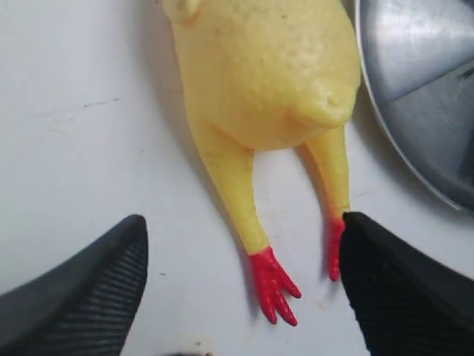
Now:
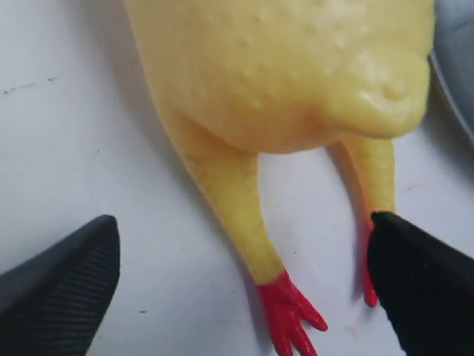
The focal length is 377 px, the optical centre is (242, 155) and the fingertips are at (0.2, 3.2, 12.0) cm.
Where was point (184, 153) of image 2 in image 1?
[204, 152]
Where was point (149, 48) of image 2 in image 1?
[191, 75]
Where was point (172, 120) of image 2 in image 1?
[200, 127]
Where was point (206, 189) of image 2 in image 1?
[217, 179]
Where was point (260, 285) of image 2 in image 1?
[251, 255]
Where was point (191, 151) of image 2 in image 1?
[210, 150]
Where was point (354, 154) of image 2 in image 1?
[320, 162]
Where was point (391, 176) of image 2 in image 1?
[346, 180]
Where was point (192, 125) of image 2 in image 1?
[214, 130]
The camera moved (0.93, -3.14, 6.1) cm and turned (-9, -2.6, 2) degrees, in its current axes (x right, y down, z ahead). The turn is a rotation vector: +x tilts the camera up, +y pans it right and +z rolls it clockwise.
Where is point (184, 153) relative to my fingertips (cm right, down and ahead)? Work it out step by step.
Same point in image 1: (204, 152)
Lens distortion: small
Without the rotation = (204, 152) rotated by (9, 2.6, -2) degrees = (220, 93)
Parallax in y = 93 - 153 = -60 px
Pixels from centre = 93 - 155 = -62 px
Depth = (focal length · move down - pixels from centre · move ahead) / parallax = (377 · (-3.14) - (-62) · 6.1) / (-60) = (-1183.78 - (-378.2)) / (-60) = -805.58 / (-60) = 13.4 cm
Right of the camera = (x - centre x) · depth / focal length = (184 - 242) · 13.4 / 377 = -2.1 cm
Down from the camera = (y - centre y) · depth / focal length = (153 - 155) · 13.4 / 377 = -0.1 cm
From the fingertips = (right, down, depth) - fingertips = (-2.1, -0.1, 13.4) - (0.2, 3.2, 12.0) = (-2.3, -3.3, 1.4) cm
Would closing now pinch that exact spot? no
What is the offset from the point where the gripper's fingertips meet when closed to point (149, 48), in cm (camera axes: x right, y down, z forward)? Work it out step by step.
Same point in image 1: (191, 75)
Lens distortion: small
Without the rotation = (191, 75) rotated by (9, 2.6, -2) degrees = (202, 13)
Parallax in x = 202 - 149 = 53 px
Pixels from centre = 202 - 242 = -40 px
Depth = (focal length · move right - pixels from centre · move ahead) / parallax = (377 · 0.93 - (-40) · 6.1) / 53 = (350.61 - (-244)) / 53 = 594.61 / 53 = 11.2 cm
Right of the camera = (x - centre x) · depth / focal length = (149 - 242) · 11.2 / 377 = -2.8 cm
Down from the camera = (y - centre y) · depth / focal length = (48 - 155) · 11.2 / 377 = -3.2 cm
From the fingertips = (right, down, depth) - fingertips = (-2.8, -3.2, 11.2) - (0.2, 3.2, 12.0) = (-3.0, -6.4, -0.8) cm
Would closing now pinch that exact spot? no
